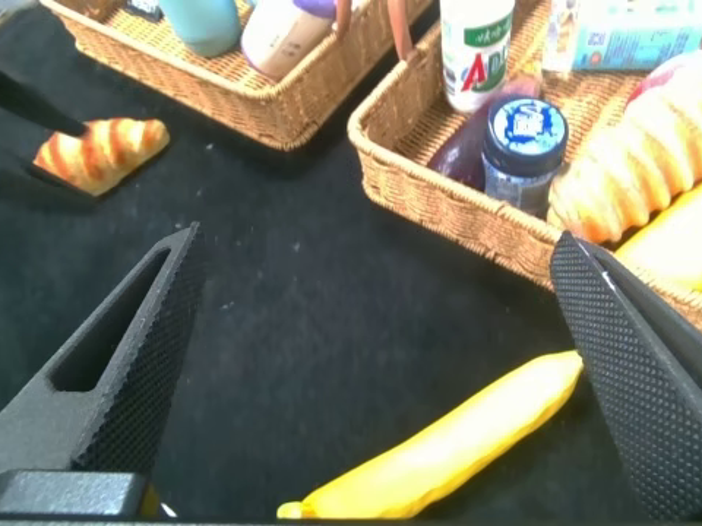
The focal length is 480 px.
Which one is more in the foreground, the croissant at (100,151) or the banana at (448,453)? The banana.
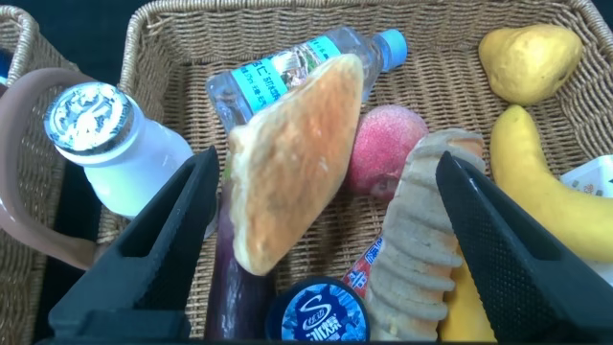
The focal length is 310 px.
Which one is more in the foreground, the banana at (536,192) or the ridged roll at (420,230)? The ridged roll.
